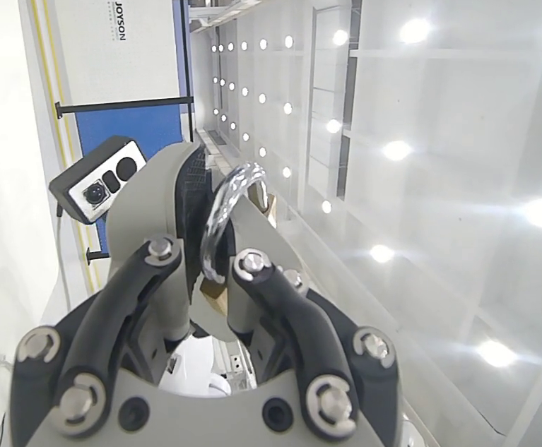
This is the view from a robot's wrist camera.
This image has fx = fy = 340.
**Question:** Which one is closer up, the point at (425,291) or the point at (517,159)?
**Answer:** the point at (517,159)

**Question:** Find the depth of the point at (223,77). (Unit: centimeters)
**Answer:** 713 cm

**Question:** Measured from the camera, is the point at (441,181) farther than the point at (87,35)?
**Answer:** yes

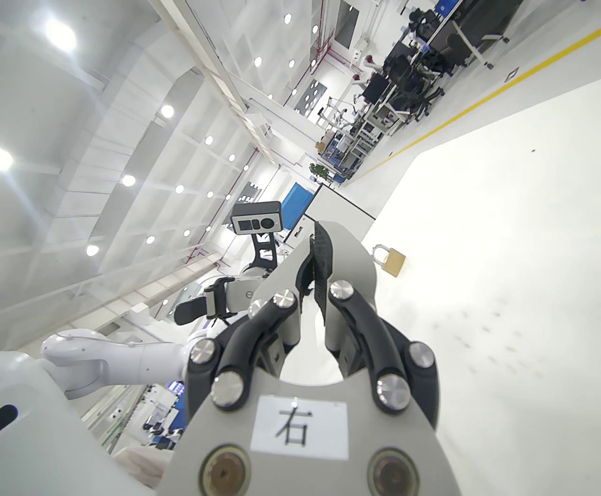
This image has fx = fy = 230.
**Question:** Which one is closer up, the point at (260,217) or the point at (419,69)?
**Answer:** the point at (260,217)

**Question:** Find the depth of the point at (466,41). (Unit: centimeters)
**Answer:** 215 cm

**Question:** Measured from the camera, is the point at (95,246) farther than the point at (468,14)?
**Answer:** yes

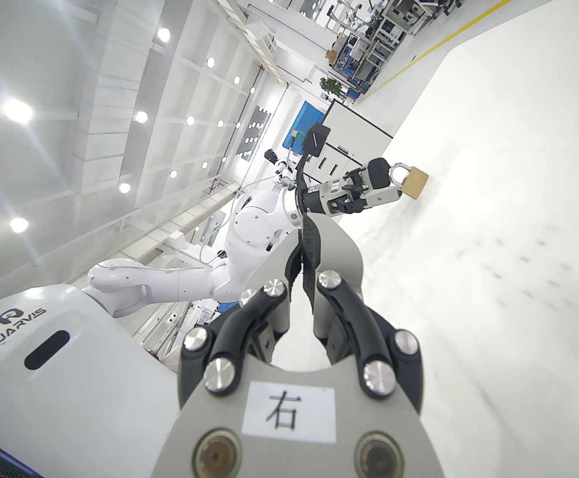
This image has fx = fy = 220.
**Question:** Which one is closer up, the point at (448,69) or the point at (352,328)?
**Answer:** the point at (352,328)

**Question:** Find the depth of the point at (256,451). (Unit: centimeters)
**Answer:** 4 cm

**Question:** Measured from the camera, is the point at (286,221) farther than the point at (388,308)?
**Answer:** yes

